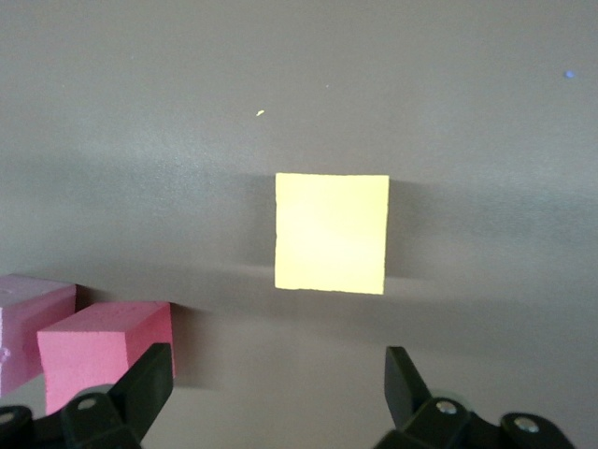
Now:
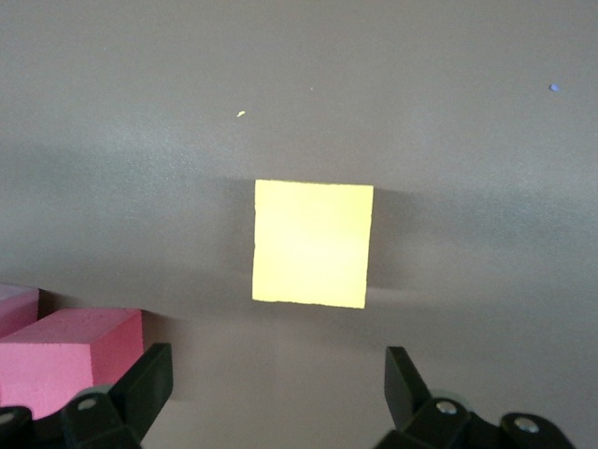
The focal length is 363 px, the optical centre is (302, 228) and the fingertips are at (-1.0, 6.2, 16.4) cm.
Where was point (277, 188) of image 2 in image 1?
[296, 180]
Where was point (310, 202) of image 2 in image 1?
[328, 193]
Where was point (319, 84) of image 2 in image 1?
[334, 81]
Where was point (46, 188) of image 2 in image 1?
[81, 189]
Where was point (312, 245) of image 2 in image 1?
[331, 234]
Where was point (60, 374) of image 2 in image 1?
[98, 360]
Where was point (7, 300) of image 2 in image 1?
[48, 294]
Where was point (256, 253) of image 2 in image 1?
[278, 243]
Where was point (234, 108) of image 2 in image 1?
[254, 108]
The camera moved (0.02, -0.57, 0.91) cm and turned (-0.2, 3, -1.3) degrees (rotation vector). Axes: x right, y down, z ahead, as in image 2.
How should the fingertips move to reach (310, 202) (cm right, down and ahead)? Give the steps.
Match in image 1: (328, 193)
Lens distortion: small
Corrected for the turn = (328, 193) rotated by (0.2, -3, 1.3) degrees = (310, 192)
Shift in y = 192 − 202 = -10 px
Pixels from centre = 192 − 228 = -36 px
Depth = (focal length × move down − pixels from centre × move ahead) / shift = (363 × (-0.57) − (-36) × 0.91) / (-10) = (-206.91 − (-32.76)) / (-10) = -174.15 / (-10) = 17.4 cm
Right of the camera = (x − centre x) × depth / focal length = (310 − 302) × 17.4 / 363 = 0.4 cm
Down from the camera = (y − centre y) × depth / focal length = (202 − 228) × 17.4 / 363 = -1.2 cm
From the fingertips = (right, down, depth) − fingertips = (0.4, -1.2, 17.4) − (-1.0, 6.2, 16.4) = (1.4, -7.4, 1.0) cm
If I closed now, would that point be between the fingertips? no
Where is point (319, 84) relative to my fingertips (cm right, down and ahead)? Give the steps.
Match in image 1: (334, 81)
Lens distortion: small
Corrected for the turn = (334, 81) rotated by (0.2, -3, 1.3) degrees = (318, 81)
Shift in y = 81 − 84 = -3 px, too small to triangulate
Depth ≈ 23.4 cm
Right of the camera = (x − centre x) × depth / focal length = (319 − 302) × 23.4 / 363 = 1.1 cm
Down from the camera = (y − centre y) × depth / focal length = (84 − 228) × 23.4 / 363 = -9.3 cm
From the fingertips = (right, down, depth) − fingertips = (1.1, -9.3, 23.4) − (-1.0, 6.2, 16.4) = (2.1, -15.5, 7.0) cm
If I closed now, would that point be between the fingertips? no
